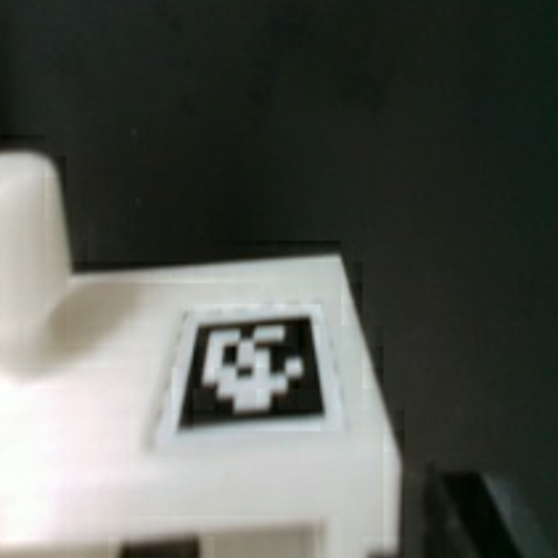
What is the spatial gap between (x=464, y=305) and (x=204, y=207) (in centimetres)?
9.1

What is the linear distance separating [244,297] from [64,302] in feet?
0.113

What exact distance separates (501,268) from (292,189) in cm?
7.4

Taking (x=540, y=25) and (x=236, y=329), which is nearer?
(x=236, y=329)

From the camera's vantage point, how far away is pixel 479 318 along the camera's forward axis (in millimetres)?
147

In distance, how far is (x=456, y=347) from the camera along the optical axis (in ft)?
0.489

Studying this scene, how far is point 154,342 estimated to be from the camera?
2.77 inches

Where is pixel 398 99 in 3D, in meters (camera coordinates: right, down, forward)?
(0.037, -0.032, 0.130)

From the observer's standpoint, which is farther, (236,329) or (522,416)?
(522,416)

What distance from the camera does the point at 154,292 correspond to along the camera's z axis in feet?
0.269

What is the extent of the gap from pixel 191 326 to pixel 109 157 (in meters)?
0.074

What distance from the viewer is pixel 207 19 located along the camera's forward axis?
12.4 cm

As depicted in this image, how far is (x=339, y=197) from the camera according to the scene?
137 mm

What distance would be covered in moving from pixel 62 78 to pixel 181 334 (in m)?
0.083

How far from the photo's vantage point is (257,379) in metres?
0.063

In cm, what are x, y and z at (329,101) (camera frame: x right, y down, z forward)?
(1.6, -3.1, 13.0)

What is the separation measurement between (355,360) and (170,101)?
0.286 feet

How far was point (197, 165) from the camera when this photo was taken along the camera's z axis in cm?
13.3

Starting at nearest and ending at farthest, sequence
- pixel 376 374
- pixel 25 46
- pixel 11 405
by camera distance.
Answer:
1. pixel 11 405
2. pixel 25 46
3. pixel 376 374

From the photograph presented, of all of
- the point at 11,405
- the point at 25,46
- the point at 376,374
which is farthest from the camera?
the point at 376,374

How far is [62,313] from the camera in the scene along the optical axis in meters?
0.078

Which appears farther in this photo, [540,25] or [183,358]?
[540,25]

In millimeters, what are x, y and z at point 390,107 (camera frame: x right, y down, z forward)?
(35, -30, 131)
